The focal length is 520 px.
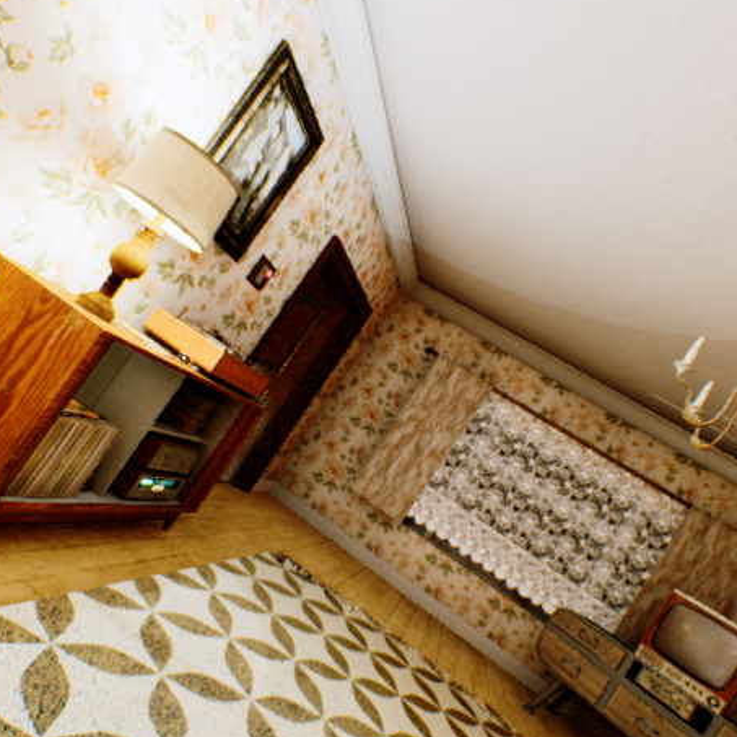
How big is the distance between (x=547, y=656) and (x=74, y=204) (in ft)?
16.1

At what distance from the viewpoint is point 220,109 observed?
275 cm

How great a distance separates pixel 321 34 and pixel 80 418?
2.46m

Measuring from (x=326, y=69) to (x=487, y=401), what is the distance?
393 cm

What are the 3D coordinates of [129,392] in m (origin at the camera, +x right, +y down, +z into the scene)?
(-1.22, 0.13, 2.66)

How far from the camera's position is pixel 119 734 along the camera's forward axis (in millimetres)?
1485

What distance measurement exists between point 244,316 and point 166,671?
8.24ft

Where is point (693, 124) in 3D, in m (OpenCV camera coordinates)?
(1.48, -1.10, 2.45)

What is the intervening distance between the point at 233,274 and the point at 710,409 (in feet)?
14.3

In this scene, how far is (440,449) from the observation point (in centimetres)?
593

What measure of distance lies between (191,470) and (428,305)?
4.01 m

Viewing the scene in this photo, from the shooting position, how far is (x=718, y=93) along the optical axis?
2260 millimetres

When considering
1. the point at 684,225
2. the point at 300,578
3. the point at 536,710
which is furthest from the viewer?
the point at 536,710

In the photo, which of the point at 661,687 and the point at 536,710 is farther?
the point at 536,710

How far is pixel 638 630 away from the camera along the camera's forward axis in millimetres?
5104

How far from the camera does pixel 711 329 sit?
12.2 feet

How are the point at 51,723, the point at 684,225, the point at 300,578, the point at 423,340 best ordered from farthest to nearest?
the point at 423,340 > the point at 300,578 > the point at 684,225 > the point at 51,723

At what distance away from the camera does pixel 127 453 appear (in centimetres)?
257

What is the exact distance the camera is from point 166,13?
226cm

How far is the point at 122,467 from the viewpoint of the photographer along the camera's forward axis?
2574 millimetres

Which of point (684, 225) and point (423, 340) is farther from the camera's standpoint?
point (423, 340)

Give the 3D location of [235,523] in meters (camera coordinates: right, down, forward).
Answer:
(-1.12, 1.31, 4.29)

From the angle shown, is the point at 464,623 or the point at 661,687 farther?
the point at 464,623
